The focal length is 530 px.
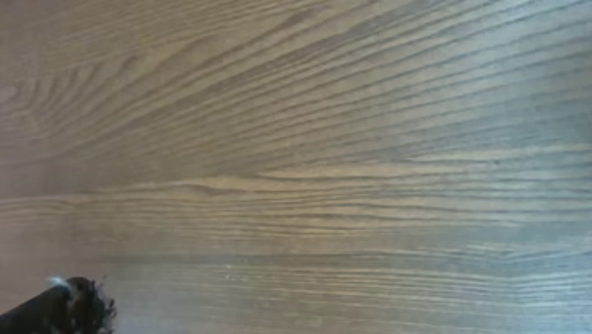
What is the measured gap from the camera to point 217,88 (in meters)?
0.45

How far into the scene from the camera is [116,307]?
612mm

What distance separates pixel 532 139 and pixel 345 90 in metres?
0.14

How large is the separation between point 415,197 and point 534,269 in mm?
95

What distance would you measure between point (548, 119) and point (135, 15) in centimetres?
35.9

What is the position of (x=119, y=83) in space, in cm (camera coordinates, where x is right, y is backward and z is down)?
(-16.2, -51.6, -7.9)

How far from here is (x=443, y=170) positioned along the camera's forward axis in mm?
364

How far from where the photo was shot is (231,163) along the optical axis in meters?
0.47

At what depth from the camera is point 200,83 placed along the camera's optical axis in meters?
0.46

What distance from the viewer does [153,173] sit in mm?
524

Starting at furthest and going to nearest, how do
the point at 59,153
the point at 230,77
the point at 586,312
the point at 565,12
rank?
the point at 59,153, the point at 230,77, the point at 586,312, the point at 565,12

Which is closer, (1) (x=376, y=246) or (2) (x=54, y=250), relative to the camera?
(1) (x=376, y=246)

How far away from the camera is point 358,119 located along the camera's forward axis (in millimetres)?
390

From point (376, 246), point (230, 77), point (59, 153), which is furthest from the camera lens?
point (59, 153)

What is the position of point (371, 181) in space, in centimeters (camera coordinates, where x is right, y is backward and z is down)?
(5.8, -39.9, 1.1)

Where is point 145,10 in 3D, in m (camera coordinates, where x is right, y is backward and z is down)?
(-0.130, -0.473, -0.137)

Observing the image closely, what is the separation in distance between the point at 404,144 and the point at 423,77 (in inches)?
2.02

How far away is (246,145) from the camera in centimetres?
45.4

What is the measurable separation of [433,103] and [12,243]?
556 mm

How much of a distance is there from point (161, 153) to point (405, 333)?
269 mm

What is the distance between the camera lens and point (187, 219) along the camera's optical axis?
51.5 centimetres

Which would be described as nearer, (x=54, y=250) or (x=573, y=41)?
(x=573, y=41)

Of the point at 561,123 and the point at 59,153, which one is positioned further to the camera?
the point at 59,153
